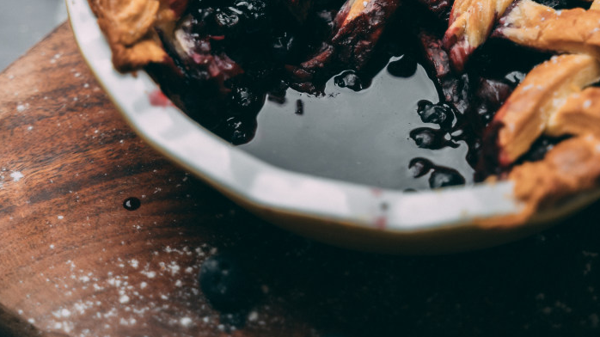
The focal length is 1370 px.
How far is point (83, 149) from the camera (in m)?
0.57
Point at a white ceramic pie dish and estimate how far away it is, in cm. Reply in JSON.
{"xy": [295, 188], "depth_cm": 48.0}
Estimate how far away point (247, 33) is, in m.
0.53
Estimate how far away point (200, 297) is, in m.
0.53
